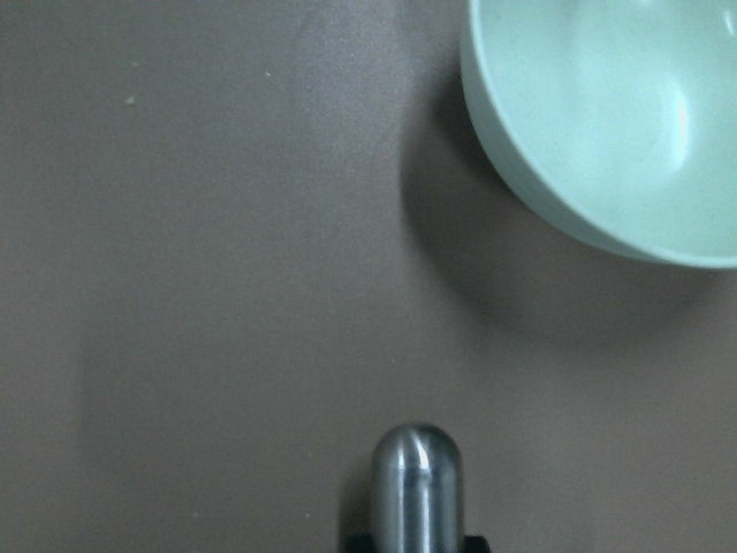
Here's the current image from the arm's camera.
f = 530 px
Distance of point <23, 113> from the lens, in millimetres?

174 mm.

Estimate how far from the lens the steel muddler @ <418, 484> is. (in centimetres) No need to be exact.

13 cm.

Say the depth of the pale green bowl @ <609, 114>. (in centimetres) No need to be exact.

20 cm.

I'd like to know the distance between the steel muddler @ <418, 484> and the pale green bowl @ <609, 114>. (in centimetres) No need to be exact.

15 cm.

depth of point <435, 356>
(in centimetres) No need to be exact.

18 cm.

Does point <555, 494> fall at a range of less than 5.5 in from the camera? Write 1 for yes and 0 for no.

0

